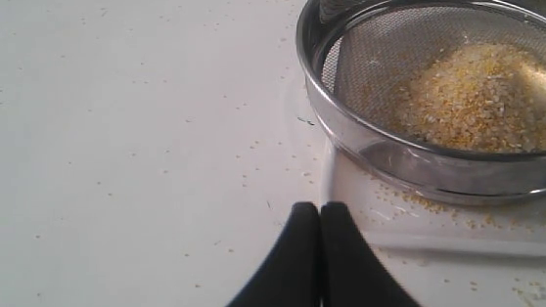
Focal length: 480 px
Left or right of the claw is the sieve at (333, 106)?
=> right
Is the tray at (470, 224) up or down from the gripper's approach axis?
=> down
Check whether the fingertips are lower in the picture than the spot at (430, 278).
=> No.
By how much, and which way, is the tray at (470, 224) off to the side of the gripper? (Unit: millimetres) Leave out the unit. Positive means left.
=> -83
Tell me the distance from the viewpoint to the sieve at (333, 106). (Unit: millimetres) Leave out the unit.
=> 260
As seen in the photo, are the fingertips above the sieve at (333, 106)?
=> No.
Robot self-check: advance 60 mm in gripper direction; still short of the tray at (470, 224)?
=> Yes.
